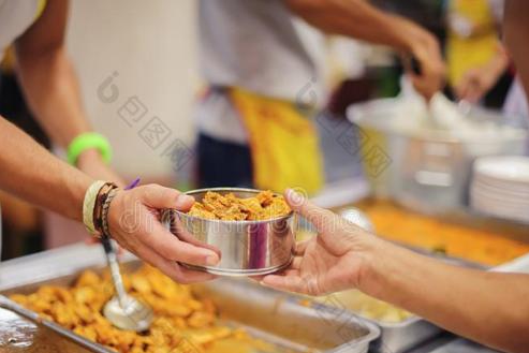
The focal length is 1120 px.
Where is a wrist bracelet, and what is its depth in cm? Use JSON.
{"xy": [90, 205], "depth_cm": 134.8}
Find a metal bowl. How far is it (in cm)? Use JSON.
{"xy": [238, 238], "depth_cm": 126.7}
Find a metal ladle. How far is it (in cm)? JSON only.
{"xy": [122, 300], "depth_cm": 150.7}
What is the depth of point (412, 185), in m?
2.087
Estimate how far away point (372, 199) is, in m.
2.088
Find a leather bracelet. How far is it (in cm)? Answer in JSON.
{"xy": [101, 207], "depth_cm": 134.7}
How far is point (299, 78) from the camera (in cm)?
218.4
